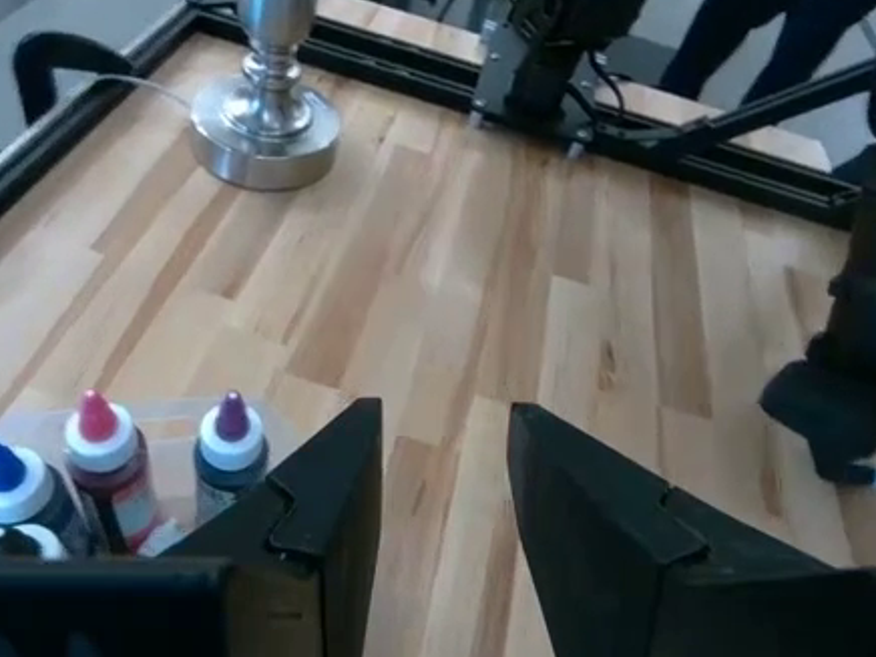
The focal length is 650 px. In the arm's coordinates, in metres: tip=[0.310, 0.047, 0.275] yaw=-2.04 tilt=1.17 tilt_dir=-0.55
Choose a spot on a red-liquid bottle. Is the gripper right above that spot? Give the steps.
Red-liquid bottle: at (105, 447)
Going straight down, the gripper lands: below the picture
Error right in the picture ≈ -0.106 m
Error up in the picture ≈ 0.094 m
Picture right, in the arm's axes = (cos(yaw), sin(yaw)) = (cos(-2.04), sin(-2.04)) = (-0.452, -0.892)
Picture up, in the arm's axes = (-sin(yaw), cos(yaw)) = (0.892, -0.452)
Move = error right * picture right + error up * picture up = -0.106 * (-0.452, -0.892) + 0.094 * (0.892, -0.452) = (0.132, 0.052) m
New position = tip + move = (0.310, 0.047) + (0.132, 0.052) = (0.442, 0.099) m
Distance to move = sqrt(0.132^2 + 0.052^2) = 0.142 m
Lined up (within 0.02 m)? 0.142 >= 0.02, so no
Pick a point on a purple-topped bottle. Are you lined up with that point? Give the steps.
Purple-topped bottle: at (230, 453)
Going straight down, the gripper lands: below the picture
Error right in the picture ≈ -0.056 m
Error up in the picture ≈ 0.103 m
Picture right, in the arm's axes = (cos(yaw), sin(yaw)) = (cos(-2.04), sin(-2.04)) = (-0.452, -0.892)
Picture up, in the arm's axes = (-sin(yaw), cos(yaw)) = (0.892, -0.452)
Move = error right * picture right + error up * picture up = -0.056 * (-0.452, -0.892) + 0.103 * (0.892, -0.452) = (0.117, 0.003) m
New position = tip + move = (0.310, 0.047) + (0.117, 0.003) = (0.427, 0.050) m
Distance to move = sqrt(0.117^2 + 0.003^2) = 0.117 m
Lined up (within 0.02 m)? 0.117 >= 0.02, so no
